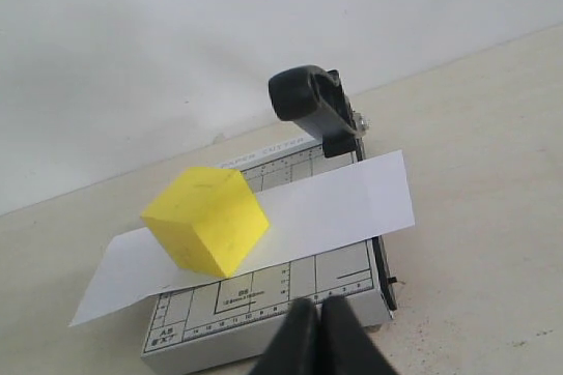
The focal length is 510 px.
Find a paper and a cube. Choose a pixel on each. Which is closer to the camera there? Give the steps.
Paper: at (333, 209), depth ≈ 40.7 cm
Cube: at (209, 218), depth ≈ 36.4 cm
Depths: 36.4 < 40.7
Answer: cube
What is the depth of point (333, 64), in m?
0.606
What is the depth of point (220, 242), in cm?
37.6
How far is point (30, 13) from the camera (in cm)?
55.1
